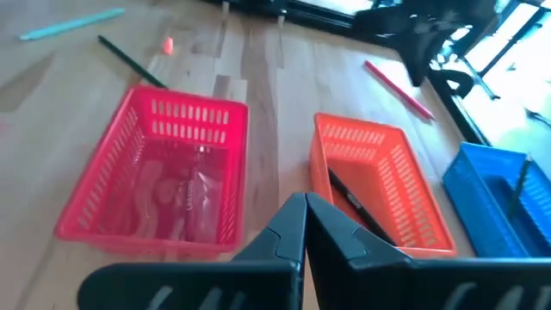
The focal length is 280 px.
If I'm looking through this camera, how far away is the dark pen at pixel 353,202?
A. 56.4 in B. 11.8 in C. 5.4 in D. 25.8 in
B
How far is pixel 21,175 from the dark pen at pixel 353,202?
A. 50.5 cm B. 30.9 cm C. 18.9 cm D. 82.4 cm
B
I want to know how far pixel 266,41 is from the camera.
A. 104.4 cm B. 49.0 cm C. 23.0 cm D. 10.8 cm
B
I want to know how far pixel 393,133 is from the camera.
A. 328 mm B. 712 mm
A
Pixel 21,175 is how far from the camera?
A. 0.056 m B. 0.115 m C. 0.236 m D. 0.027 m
C
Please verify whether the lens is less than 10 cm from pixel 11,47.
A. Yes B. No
B
